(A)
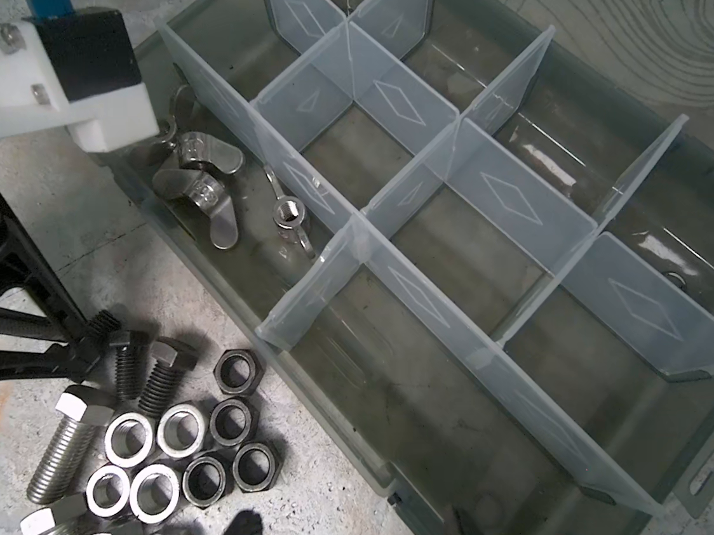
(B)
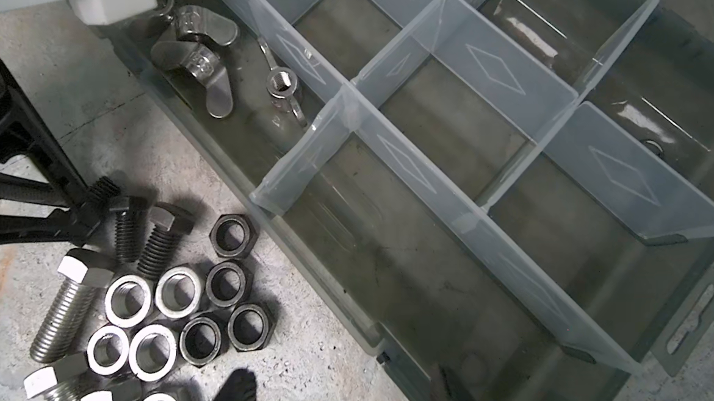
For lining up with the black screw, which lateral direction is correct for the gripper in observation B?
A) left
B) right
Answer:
A)
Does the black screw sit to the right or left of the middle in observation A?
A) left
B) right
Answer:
A)
